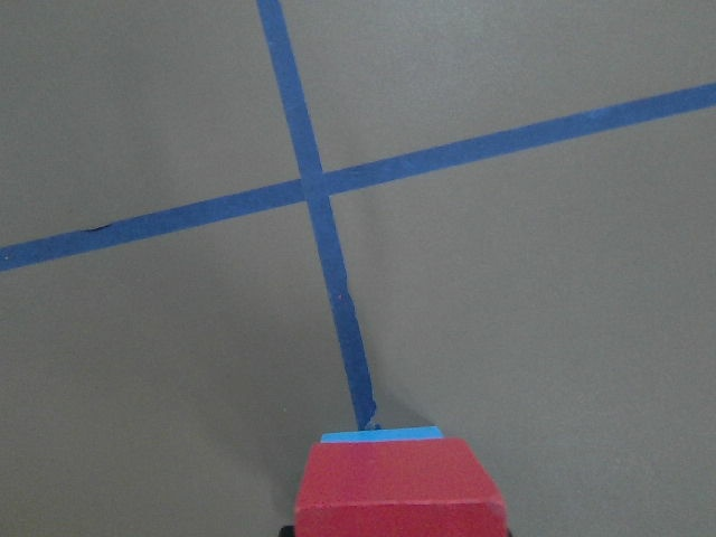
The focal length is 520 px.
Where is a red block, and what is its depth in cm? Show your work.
Location: (406, 487)
Opposite edges: (301, 487), (497, 487)
Span in pixels = 497 - 301 = 196 px
True span ≈ 5.2 cm
Depth = focal length × true span / span in pixels = 520 × 5.2 / 196 = 13.8 cm
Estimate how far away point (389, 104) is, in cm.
22.3
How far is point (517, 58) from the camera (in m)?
0.223
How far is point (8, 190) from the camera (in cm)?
22.4
